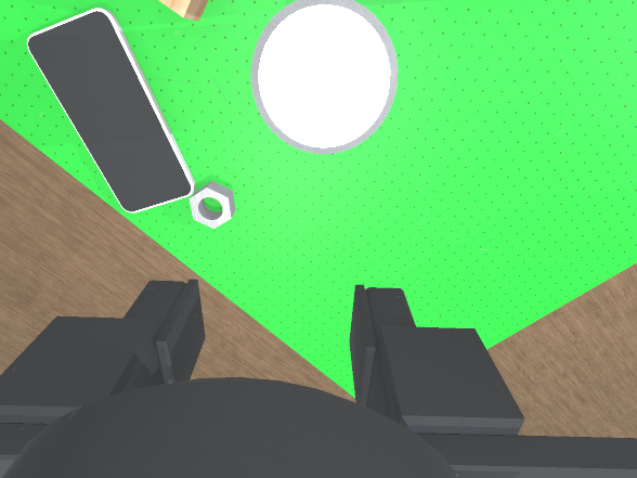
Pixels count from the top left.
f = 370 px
1. I'm trying to figure out if the can at 324,74 or the spot at pixel 142,185 is closer to the camera. Which?
the can at 324,74
2. Please identify which of the spot at pixel 260,360 and the spot at pixel 7,99 is nearest the camera.
the spot at pixel 7,99
3. Which is farther away in this picture, the phone at 113,108 or the spot at pixel 206,362?
the spot at pixel 206,362
4. Distance, the nut at 208,214 to the spot at pixel 7,99?
about 6.8 inches
